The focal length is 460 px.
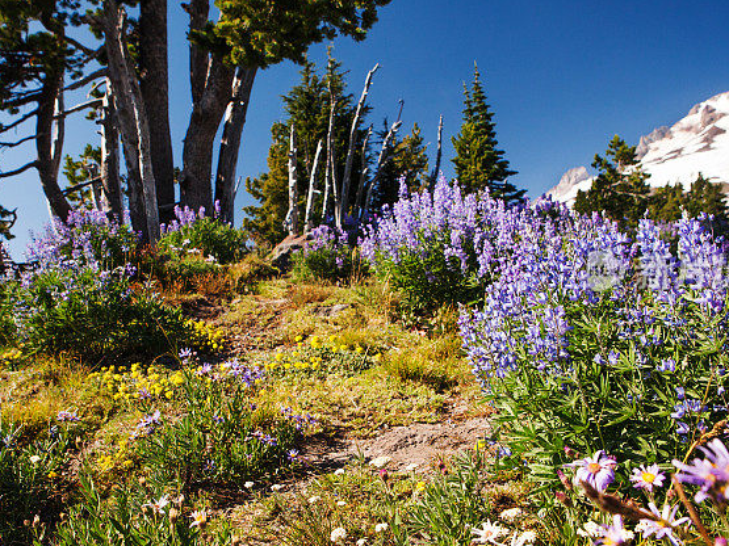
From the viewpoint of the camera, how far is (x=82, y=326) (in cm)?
505

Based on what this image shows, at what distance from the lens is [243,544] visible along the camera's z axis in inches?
92.2

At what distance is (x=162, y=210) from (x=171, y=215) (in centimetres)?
33

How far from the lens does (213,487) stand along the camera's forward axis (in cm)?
291

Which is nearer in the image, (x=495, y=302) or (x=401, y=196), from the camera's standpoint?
(x=495, y=302)

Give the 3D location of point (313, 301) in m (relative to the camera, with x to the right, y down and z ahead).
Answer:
(-0.83, 0.46, 7.37)

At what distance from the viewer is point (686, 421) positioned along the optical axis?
6.42 ft

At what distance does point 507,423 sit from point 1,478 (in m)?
2.92

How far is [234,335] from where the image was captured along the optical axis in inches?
238

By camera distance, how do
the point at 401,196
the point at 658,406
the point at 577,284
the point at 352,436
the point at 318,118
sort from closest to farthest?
1. the point at 658,406
2. the point at 577,284
3. the point at 352,436
4. the point at 401,196
5. the point at 318,118

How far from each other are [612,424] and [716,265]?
839 millimetres

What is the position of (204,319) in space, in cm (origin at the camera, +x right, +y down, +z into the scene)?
(-235, 69, 669)

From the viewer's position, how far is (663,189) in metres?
50.4

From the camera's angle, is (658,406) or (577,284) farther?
(577,284)

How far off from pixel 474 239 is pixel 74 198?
95.1 feet

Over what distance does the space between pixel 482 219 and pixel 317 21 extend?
23.9 feet

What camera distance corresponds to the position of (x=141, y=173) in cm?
1042

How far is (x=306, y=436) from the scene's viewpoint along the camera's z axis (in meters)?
3.56

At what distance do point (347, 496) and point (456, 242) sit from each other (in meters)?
3.58

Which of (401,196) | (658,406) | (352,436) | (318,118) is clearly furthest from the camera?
(318,118)

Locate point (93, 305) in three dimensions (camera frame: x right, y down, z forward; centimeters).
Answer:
(-300, 36, 501)

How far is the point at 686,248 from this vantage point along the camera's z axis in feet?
7.14

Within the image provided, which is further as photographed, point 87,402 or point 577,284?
point 87,402
